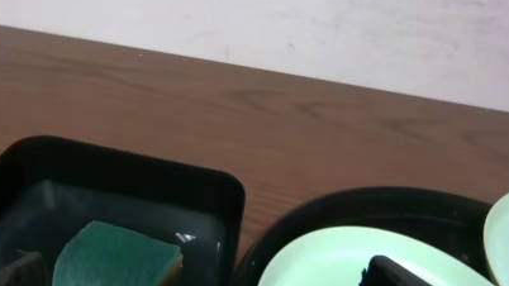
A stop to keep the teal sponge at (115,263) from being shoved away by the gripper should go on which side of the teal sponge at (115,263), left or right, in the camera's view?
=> Left.
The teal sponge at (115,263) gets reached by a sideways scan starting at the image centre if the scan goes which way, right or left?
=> Left.
